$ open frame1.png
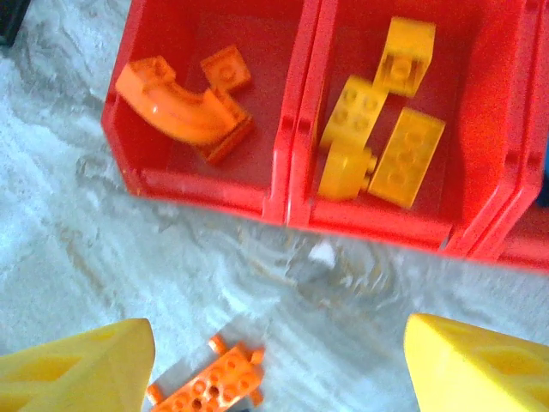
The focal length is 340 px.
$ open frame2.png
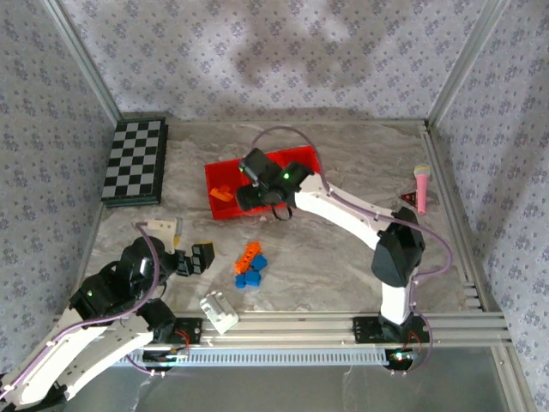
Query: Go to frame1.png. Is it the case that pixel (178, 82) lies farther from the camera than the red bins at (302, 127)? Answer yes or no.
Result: Yes
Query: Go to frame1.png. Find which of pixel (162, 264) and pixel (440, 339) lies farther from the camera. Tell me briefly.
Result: Comparing pixel (162, 264) with pixel (440, 339), the object at greater depth is pixel (162, 264).
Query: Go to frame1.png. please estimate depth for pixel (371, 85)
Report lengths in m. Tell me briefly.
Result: In camera coordinates, pixel (371, 85) has a depth of 0.260 m.
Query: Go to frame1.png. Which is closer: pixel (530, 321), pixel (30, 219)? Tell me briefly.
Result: For pixel (530, 321) versus pixel (30, 219), closer to the camera is pixel (530, 321).
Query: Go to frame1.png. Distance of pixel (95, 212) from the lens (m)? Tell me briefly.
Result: The depth of pixel (95, 212) is 0.285 m.
